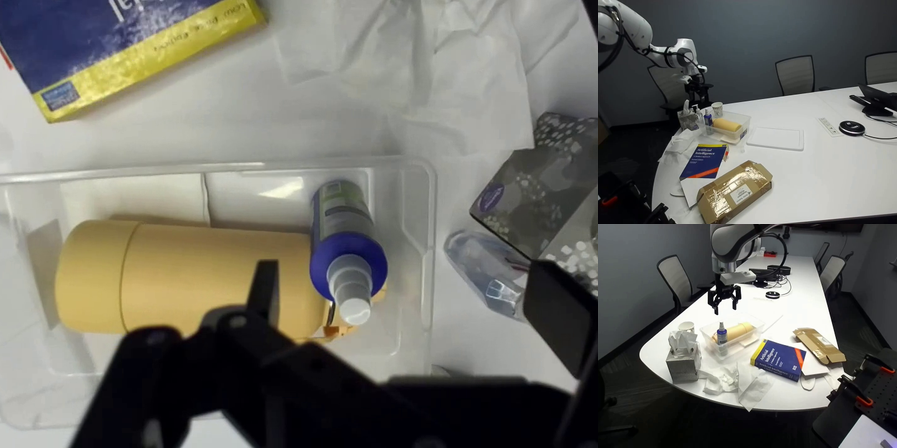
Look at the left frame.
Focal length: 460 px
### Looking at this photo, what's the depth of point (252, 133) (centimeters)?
Roughly 41.0 centimeters from the viewpoint.

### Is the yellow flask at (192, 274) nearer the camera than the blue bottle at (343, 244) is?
no

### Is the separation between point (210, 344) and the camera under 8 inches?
yes

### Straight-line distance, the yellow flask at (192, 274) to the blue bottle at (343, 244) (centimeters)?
That's roughly 13.2 centimeters.

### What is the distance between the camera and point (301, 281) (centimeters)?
About 35.8 centimeters from the camera.

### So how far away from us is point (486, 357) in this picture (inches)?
That's 19.2 inches.

